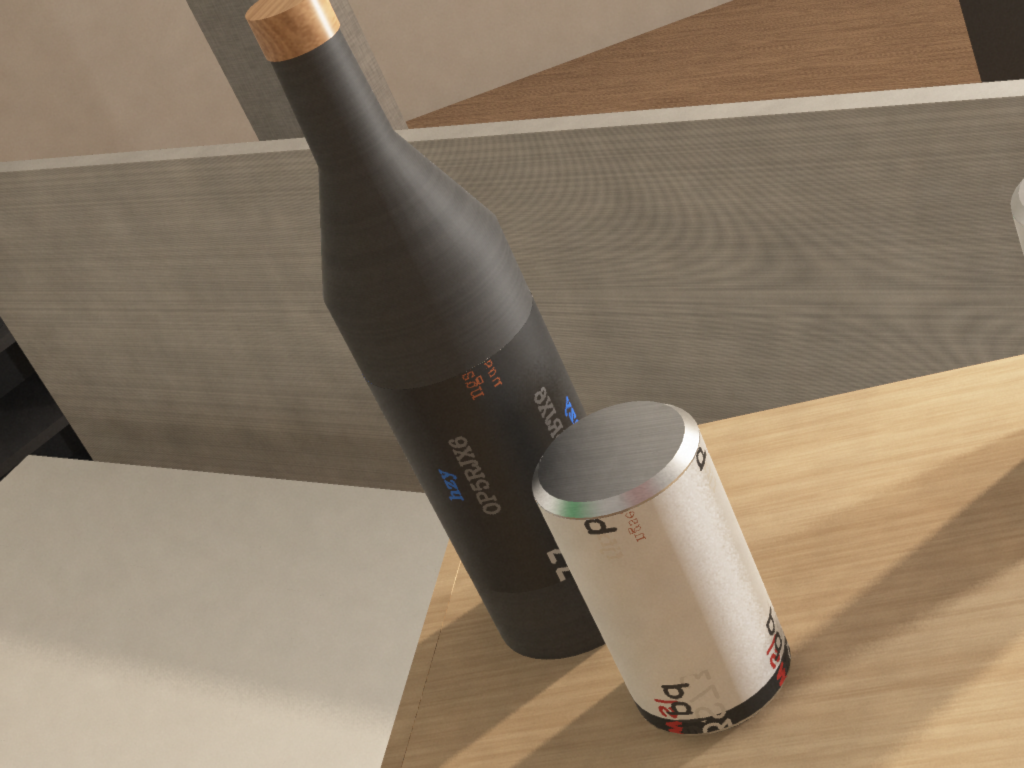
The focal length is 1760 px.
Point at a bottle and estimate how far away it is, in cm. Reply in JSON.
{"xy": [436, 331], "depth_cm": 67.1}
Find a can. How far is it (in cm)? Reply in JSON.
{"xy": [663, 566], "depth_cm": 63.9}
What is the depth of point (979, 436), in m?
0.772
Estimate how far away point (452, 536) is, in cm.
74.3
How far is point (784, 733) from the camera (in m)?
0.673
